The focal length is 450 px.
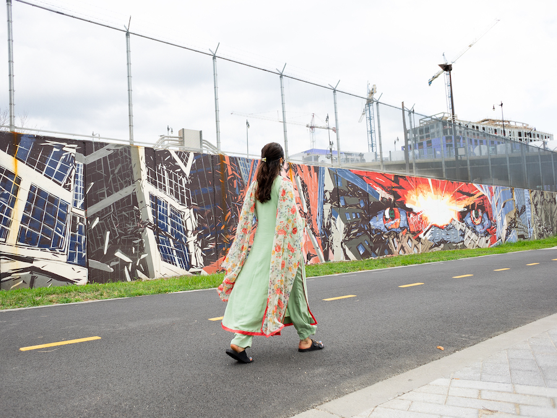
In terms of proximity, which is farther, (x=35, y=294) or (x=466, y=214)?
(x=466, y=214)

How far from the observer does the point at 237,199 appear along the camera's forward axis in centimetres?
1321

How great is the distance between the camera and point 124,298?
7.69 m

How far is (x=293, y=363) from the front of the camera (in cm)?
370

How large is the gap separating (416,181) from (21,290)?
659 inches

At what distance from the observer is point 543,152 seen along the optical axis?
112 feet

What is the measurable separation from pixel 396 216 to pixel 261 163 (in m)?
15.8

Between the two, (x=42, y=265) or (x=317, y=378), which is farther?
(x=42, y=265)

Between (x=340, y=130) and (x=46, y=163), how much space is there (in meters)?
10.5

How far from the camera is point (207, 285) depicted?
9188 mm

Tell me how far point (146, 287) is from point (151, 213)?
2.88 metres

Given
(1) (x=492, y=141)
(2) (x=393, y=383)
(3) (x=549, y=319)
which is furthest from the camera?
(1) (x=492, y=141)

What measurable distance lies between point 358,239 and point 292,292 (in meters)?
13.3

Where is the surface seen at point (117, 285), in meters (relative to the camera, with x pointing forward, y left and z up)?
(9.52, 3.40, -1.61)

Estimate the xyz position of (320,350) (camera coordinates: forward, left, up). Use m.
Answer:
(4.07, -0.38, -1.28)

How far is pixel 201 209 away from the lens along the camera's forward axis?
487 inches

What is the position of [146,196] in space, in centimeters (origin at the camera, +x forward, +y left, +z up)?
(1138, 334, 31)

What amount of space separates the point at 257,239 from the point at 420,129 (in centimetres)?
2023

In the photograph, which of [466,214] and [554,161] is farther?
[554,161]

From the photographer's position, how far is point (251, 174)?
13.7m

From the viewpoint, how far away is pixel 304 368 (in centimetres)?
357

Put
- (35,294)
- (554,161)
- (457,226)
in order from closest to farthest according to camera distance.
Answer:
(35,294) → (457,226) → (554,161)

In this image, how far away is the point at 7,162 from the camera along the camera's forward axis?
30.9ft
